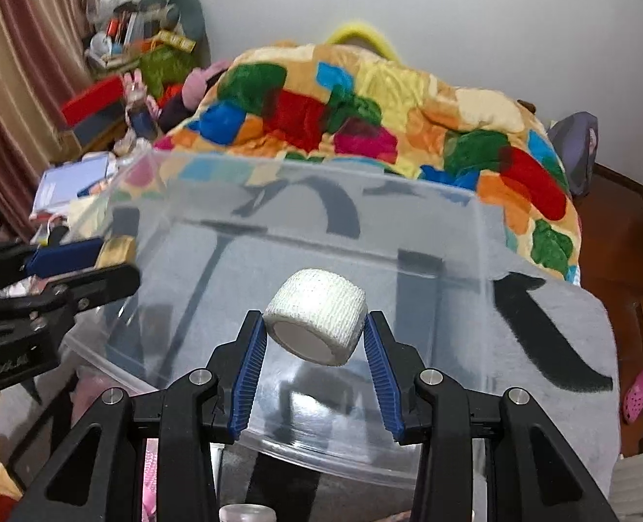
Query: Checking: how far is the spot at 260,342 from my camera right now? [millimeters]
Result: 105 millimeters
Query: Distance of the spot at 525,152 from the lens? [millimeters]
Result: 482 millimeters
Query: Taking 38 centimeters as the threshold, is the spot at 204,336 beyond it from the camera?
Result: no
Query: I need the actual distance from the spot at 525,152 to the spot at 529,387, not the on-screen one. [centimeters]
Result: 52.6 centimeters
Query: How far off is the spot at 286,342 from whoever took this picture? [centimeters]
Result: 12.1 centimeters
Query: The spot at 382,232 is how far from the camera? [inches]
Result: 8.3 inches
